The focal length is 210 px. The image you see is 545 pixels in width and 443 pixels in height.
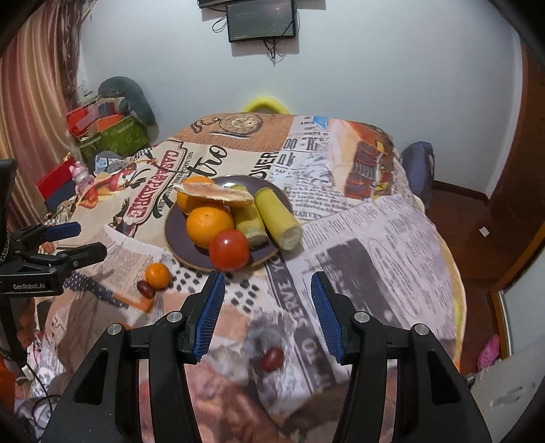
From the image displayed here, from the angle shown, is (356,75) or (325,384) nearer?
(325,384)

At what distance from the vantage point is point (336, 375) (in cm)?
16.7

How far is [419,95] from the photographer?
0.895 meters

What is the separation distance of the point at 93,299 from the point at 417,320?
1.427 ft

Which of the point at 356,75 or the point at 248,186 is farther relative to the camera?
the point at 356,75

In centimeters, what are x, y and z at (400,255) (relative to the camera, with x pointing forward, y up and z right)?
(26.1, -4.3, 19.6)

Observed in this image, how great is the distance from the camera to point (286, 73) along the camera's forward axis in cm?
104.1

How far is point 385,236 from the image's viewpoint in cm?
28.4

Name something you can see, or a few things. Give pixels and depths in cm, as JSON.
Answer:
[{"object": "tomato", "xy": [229, 249], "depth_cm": 22.5}, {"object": "tangerine", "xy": [158, 275], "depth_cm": 23.3}]

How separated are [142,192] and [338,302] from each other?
0.430 m

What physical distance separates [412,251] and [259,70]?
4.266 feet

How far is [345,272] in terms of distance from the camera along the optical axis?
0.253 meters

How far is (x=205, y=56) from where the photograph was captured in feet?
3.286

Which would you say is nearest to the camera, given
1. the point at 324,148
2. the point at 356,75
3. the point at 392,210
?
the point at 392,210

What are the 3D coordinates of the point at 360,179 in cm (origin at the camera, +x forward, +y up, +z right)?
(37.8, 9.0, 18.5)

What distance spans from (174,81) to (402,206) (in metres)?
1.562

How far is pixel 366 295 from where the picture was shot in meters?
0.231

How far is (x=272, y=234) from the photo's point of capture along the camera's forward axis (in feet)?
0.852
